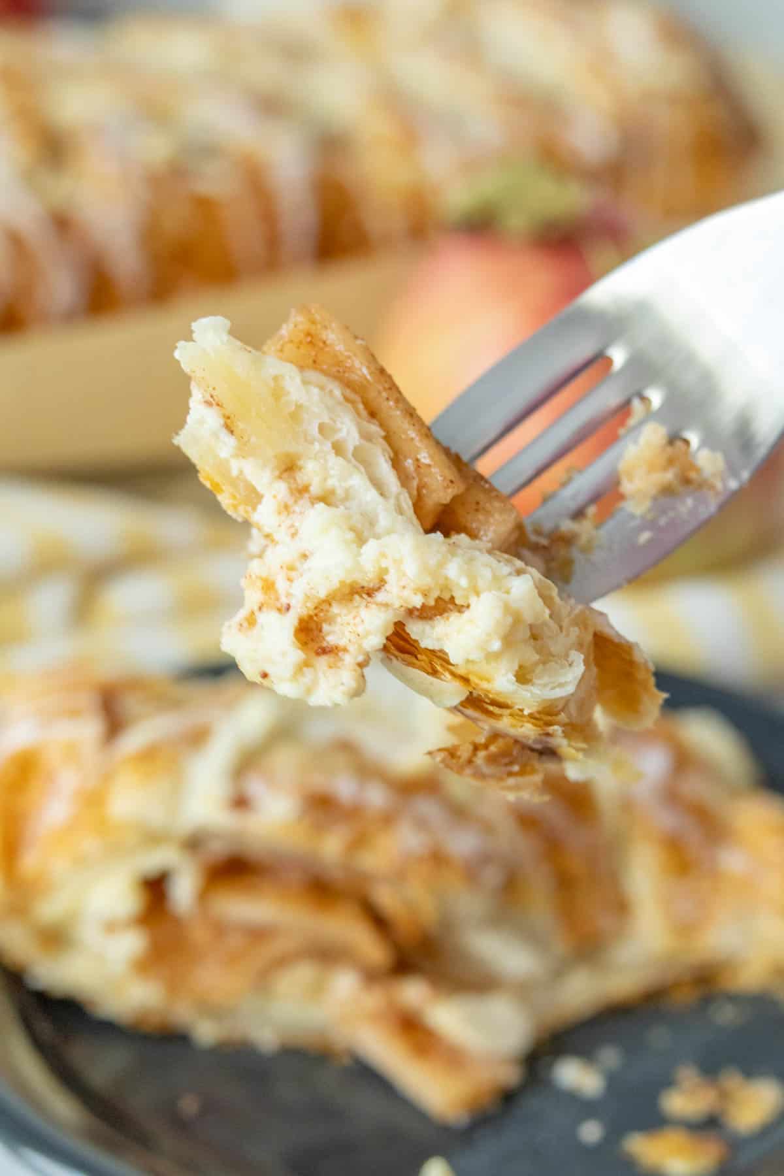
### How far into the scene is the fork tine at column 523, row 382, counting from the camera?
23.0 centimetres from the camera.

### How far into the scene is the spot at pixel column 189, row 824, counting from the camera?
28.8 centimetres from the camera.

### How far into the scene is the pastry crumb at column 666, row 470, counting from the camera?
22.4 centimetres from the camera.

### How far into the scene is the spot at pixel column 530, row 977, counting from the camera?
29.4 centimetres from the camera.

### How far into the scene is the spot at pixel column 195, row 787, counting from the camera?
29.1 centimetres from the camera.

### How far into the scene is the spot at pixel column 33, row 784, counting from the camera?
29.3 centimetres from the camera.

